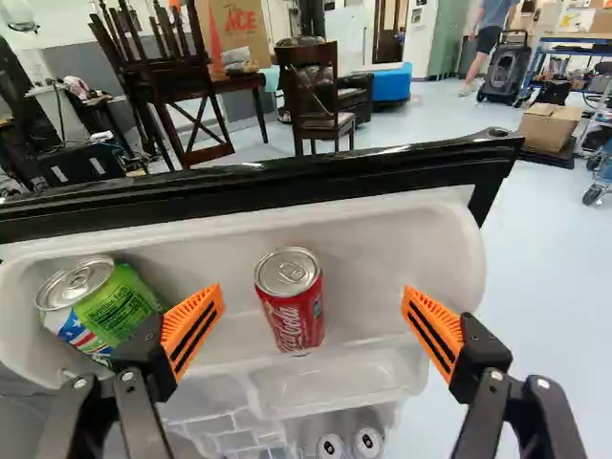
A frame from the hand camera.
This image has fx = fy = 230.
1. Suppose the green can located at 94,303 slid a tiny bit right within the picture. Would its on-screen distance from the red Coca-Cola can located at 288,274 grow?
no
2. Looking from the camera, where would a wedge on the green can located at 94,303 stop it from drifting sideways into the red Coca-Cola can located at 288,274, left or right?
right
